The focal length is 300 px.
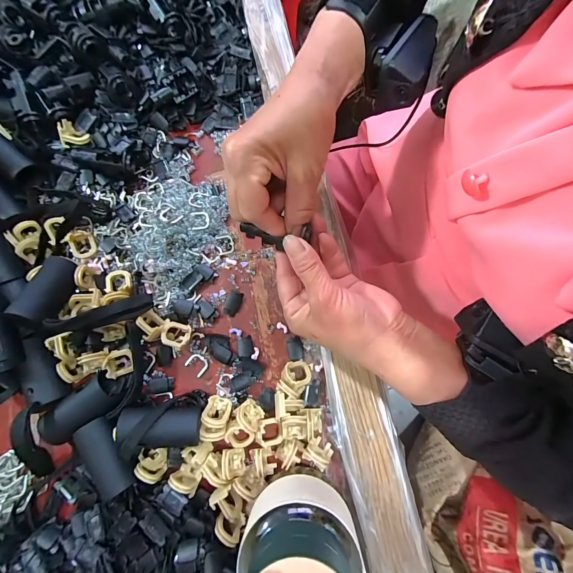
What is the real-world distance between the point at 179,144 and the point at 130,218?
0.094 metres

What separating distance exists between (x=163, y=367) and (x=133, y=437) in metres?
0.067

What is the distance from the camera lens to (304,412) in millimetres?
258

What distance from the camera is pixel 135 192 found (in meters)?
0.311

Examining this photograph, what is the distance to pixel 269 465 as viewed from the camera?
0.843 ft

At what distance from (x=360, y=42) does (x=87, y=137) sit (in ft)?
0.883

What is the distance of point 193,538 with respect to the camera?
23.1 centimetres

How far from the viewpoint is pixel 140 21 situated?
1.036 feet

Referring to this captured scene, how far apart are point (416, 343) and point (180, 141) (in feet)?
0.988

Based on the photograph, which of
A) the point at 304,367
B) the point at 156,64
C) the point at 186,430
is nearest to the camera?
the point at 186,430

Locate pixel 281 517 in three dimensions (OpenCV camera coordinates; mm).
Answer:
(-3, 146, 191)

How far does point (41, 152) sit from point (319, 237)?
0.966 feet

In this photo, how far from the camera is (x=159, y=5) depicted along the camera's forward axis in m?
0.301

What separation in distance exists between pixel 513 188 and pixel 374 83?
14.4 cm

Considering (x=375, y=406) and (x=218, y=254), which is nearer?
(x=375, y=406)

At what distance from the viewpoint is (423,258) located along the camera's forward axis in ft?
0.900

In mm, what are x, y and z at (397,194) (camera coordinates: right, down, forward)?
(113, -94, 309)

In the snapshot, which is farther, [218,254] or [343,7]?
[218,254]

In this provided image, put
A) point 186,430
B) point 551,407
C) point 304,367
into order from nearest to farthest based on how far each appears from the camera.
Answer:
point 551,407, point 186,430, point 304,367

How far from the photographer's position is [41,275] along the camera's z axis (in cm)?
26.3

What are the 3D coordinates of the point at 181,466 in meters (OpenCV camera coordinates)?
(-0.091, 0.156, 0.261)

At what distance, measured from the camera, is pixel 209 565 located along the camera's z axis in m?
0.221

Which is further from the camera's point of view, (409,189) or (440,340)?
(409,189)
